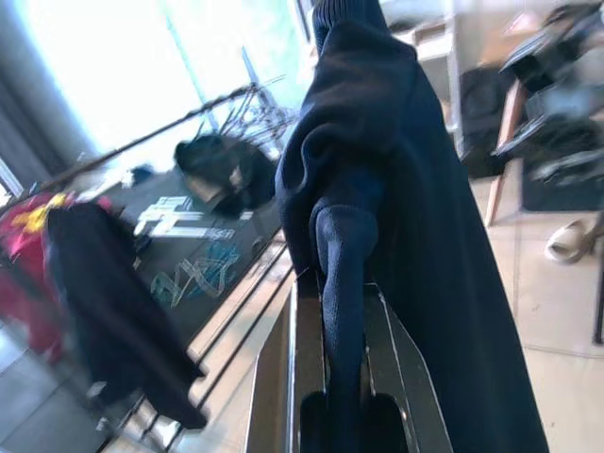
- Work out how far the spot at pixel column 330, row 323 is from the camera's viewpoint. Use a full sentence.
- The camera sees the spot at pixel column 330, row 323 at a depth of 7.3 cm.
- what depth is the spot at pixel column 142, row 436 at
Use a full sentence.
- The camera sees the spot at pixel column 142, row 436 at a depth of 104.4 cm.
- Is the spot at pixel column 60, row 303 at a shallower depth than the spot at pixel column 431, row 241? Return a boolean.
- false
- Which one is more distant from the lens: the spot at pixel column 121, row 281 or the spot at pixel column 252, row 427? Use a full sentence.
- For the spot at pixel column 121, row 281 versus the spot at pixel column 252, row 427, the deeper object is the spot at pixel column 121, row 281.
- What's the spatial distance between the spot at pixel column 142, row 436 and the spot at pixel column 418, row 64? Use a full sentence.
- Taking depth into account, the spot at pixel column 142, row 436 and the spot at pixel column 418, row 64 are 121.4 cm apart.
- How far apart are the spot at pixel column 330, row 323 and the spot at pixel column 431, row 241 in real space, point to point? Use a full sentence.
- Taking depth into account, the spot at pixel column 330, row 323 and the spot at pixel column 431, row 241 are 4.6 cm apart.
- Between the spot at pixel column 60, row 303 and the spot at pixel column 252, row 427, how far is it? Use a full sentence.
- A string stretched from the spot at pixel column 252, row 427 to the spot at pixel column 60, row 303 would measure 92.7 cm.
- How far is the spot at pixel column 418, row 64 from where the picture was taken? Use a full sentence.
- The distance between the lens and the spot at pixel column 418, row 64 is 12.1 cm.
